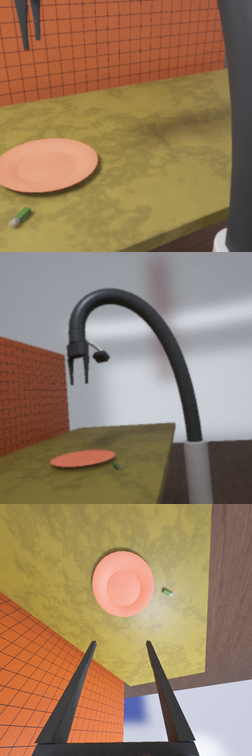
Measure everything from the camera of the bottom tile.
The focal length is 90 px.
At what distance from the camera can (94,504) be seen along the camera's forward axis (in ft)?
0.72

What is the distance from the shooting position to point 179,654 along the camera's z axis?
2.006 ft

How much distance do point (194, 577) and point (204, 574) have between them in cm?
3.0

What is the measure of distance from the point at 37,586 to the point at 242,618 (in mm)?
2403

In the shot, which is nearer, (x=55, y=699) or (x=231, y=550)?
(x=55, y=699)

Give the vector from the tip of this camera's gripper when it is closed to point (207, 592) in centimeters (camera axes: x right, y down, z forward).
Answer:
(32.4, -16.6, 21.3)

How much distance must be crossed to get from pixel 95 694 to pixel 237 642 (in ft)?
8.71

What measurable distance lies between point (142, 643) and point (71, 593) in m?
0.43

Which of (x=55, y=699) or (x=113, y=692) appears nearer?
(x=55, y=699)

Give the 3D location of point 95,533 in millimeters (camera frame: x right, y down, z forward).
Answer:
(-84, -268, 250)

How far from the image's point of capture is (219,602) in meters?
1.25

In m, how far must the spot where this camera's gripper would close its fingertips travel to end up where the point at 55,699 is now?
0.56

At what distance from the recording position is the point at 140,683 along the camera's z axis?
93.5 centimetres

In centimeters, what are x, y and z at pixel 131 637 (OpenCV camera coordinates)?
(3.4, 4.5, 51.1)

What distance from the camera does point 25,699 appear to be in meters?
0.36

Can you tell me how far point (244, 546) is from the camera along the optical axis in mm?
883

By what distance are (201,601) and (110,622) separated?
40.4 cm

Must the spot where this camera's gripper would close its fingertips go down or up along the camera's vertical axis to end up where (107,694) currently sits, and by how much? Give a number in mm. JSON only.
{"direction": "down", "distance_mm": 529}

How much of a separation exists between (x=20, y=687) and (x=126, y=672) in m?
0.62

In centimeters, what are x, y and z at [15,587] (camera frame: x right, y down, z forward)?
(-41.9, -16.2, 34.0)

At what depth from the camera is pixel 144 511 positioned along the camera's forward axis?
22.5cm

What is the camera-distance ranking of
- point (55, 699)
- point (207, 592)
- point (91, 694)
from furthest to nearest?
point (91, 694) > point (55, 699) > point (207, 592)

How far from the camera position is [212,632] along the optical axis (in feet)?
5.23

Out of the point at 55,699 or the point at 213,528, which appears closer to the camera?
the point at 55,699

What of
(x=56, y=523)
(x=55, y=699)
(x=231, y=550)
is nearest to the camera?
(x=56, y=523)

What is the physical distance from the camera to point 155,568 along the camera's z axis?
30.2 cm

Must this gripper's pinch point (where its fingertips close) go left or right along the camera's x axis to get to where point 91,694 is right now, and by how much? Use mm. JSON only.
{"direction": "left", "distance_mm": 234}
